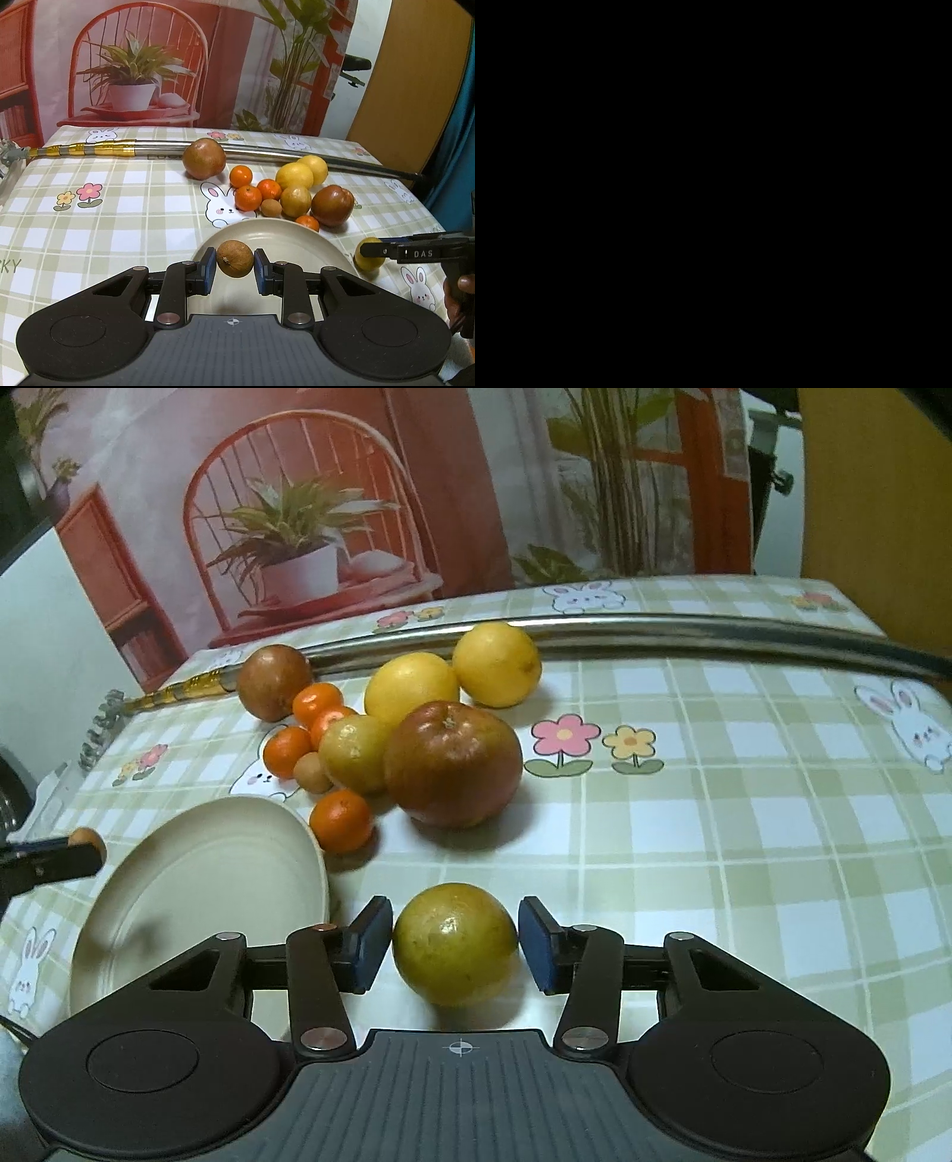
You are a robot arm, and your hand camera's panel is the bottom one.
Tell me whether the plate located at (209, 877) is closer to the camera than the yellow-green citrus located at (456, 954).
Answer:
no
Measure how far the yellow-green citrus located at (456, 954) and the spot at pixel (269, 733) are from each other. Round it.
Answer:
30 centimetres
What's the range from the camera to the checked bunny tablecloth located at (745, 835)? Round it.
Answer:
18 centimetres
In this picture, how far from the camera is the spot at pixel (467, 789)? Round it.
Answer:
20 centimetres
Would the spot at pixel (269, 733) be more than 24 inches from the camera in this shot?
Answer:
no
